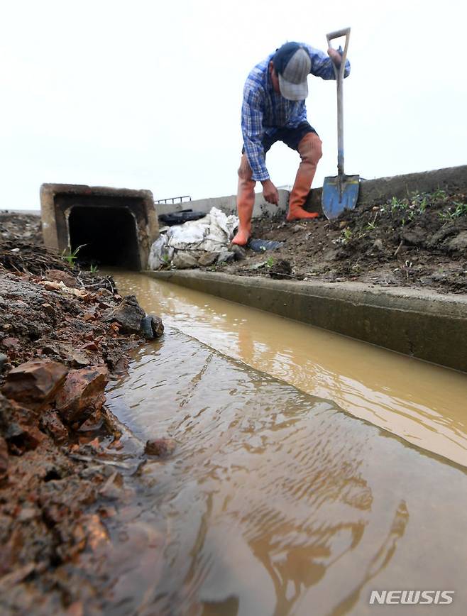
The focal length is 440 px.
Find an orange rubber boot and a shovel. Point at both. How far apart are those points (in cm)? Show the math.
Orange rubber boot: pixel (304, 177), depth ≈ 248.0 cm
Shovel: pixel (340, 182), depth ≈ 234.1 cm
Offset in the image plane ≈ 18.2 cm
Depth offset = 248.0 - 234.1 = 13.9 cm
Straight-line distance = √(offset in the image plane² + depth offset²) = √(18.2² + 13.9²) = 22.9 cm
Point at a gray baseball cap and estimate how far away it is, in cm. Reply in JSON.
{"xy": [292, 70], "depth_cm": 211.9}
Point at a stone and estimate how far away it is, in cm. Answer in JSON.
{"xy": [81, 393], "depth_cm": 79.4}
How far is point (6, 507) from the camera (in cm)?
63.6
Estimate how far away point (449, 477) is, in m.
0.72
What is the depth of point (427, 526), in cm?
67.1
